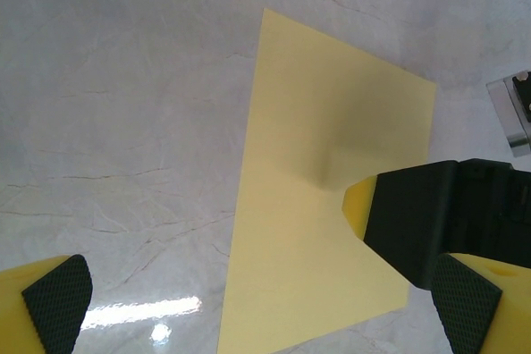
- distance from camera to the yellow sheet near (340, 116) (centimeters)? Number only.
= 23.2
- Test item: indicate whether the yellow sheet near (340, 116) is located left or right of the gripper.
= right
